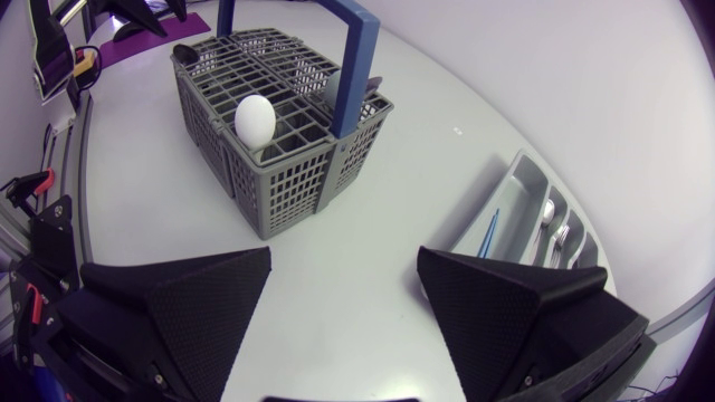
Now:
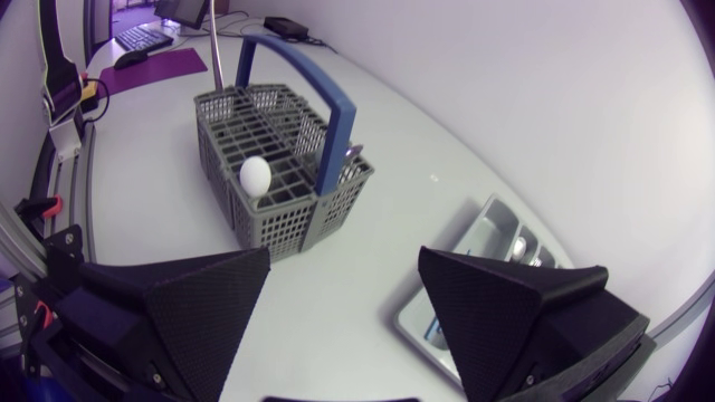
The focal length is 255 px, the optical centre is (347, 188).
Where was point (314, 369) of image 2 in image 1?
[330, 346]
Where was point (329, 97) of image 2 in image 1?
[345, 10]
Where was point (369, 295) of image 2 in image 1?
[392, 258]
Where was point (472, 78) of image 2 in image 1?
[492, 32]
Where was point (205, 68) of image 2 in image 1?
[208, 29]
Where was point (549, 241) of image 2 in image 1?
[576, 207]
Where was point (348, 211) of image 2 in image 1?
[363, 159]
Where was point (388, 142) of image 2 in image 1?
[406, 93]
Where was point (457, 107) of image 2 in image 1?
[477, 62]
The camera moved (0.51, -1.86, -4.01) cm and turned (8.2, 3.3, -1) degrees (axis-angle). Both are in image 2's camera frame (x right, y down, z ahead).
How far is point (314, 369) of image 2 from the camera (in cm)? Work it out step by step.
In image 1: (330, 346)
Lens distortion: too large to triangulate
Estimated depth ≈ 21.9 cm
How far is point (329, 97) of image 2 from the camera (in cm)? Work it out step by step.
In image 1: (345, 10)
Lens distortion: too large to triangulate
Estimated depth ≈ 18.2 cm
